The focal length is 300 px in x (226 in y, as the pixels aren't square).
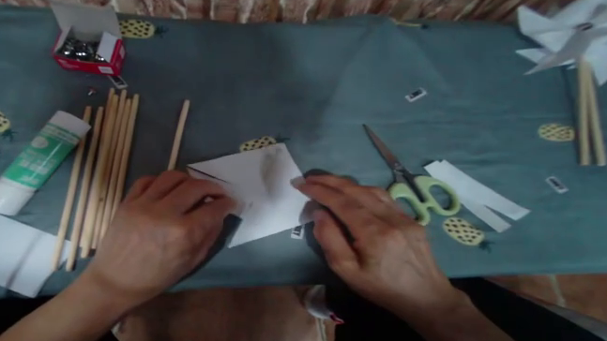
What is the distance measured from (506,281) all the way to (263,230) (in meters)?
0.924

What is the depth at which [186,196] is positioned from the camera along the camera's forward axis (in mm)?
190

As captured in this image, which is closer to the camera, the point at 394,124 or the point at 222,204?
the point at 222,204

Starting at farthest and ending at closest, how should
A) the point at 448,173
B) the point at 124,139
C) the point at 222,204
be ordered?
the point at 448,173, the point at 124,139, the point at 222,204

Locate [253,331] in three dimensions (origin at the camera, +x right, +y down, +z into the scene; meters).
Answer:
(-0.100, 0.461, 0.608)

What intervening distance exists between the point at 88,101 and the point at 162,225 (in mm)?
190

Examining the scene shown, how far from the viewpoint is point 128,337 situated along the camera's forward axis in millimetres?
524

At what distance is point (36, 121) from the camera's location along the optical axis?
0.219m

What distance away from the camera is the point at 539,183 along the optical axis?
0.388 m

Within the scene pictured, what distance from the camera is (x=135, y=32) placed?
27.6cm

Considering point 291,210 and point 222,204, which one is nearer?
point 222,204

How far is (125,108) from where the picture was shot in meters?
0.249

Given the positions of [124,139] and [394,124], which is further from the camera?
[394,124]

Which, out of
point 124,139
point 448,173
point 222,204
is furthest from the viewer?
point 448,173

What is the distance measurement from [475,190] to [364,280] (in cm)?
18.9

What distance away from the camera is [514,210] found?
0.361 metres

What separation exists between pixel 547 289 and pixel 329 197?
999mm

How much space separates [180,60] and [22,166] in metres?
0.194

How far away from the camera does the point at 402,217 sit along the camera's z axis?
9.52 inches

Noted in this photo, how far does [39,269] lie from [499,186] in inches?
17.03

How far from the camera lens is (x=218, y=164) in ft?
0.865

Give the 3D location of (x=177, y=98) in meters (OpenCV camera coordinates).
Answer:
(-0.116, -0.091, 0.270)

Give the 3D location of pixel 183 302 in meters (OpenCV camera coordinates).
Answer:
(-0.251, 0.383, 0.578)
